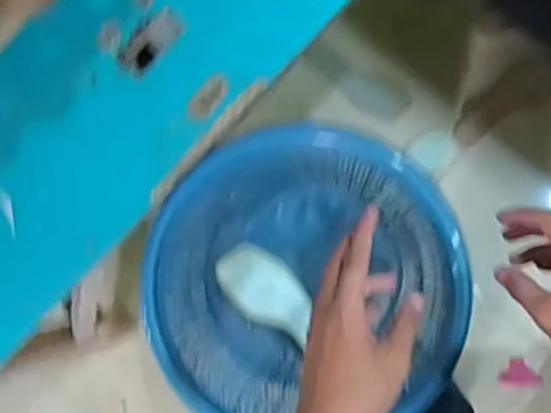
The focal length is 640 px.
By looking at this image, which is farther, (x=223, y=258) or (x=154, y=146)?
(x=223, y=258)

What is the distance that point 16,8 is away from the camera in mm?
527

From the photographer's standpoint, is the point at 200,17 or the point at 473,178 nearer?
the point at 200,17

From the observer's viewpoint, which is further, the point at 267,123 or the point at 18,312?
the point at 267,123

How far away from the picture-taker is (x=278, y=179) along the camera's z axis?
3.054 feet

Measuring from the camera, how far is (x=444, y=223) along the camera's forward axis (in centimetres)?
75.6

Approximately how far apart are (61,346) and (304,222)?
0.739 metres

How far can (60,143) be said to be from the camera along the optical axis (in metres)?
0.855

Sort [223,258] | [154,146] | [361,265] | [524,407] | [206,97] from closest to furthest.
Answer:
1. [361,265]
2. [206,97]
3. [154,146]
4. [223,258]
5. [524,407]

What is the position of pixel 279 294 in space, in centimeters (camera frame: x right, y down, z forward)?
(0.8, 12.9, 96.4)

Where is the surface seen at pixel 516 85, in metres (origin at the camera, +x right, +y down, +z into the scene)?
(0.501, -0.253, 1.286)

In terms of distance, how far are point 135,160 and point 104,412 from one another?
0.831 meters

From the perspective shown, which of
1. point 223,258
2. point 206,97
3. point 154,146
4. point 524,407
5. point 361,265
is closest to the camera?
point 361,265

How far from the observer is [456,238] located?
751mm

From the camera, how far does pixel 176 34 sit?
2.627ft

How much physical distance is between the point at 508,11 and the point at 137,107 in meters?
0.640

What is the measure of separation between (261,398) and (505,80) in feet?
2.727

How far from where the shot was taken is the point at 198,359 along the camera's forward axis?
2.770ft

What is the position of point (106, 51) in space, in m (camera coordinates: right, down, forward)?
(-0.212, -0.197, 0.813)

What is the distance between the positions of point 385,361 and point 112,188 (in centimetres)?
51.1

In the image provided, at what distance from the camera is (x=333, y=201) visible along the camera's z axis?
952mm

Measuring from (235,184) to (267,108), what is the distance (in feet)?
1.503

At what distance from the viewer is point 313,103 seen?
137.2 centimetres
